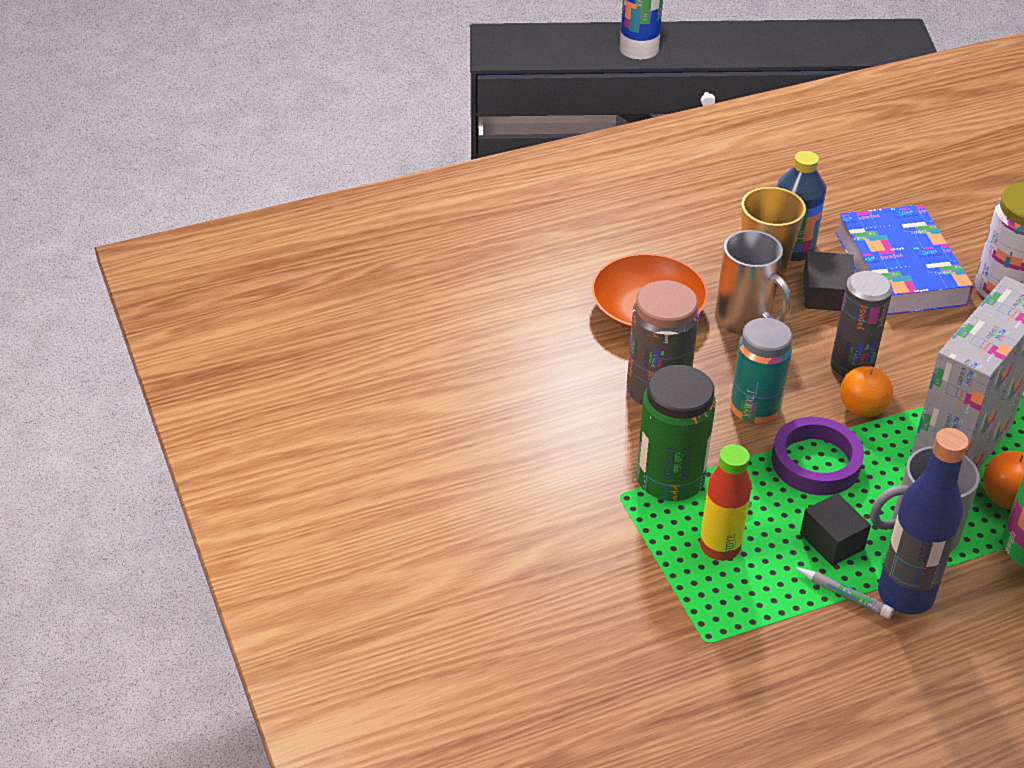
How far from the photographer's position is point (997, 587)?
161.6cm

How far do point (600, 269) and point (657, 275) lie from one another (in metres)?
0.079

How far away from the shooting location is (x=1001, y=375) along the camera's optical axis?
160.3cm

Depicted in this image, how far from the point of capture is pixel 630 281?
77.30 inches

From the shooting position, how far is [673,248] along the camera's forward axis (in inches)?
79.86

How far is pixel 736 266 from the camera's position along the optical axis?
1.838 meters

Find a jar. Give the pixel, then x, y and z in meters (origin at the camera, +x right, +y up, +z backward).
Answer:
(675,432), at (0.174, -0.052, -1.618)

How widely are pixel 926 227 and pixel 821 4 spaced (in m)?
2.192

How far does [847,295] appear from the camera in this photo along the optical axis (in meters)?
1.774

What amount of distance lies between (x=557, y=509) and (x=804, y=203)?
1.759 ft

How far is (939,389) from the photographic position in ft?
5.286

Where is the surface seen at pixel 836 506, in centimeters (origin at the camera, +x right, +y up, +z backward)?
(35.0, -13.2, -164.2)

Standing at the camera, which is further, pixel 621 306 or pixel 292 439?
pixel 621 306

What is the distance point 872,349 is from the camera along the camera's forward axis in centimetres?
181.1

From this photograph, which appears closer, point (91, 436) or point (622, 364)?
point (622, 364)

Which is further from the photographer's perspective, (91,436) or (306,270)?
(91,436)

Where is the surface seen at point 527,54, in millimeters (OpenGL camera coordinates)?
(30, 634, -2930)

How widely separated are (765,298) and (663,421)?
1.082 ft
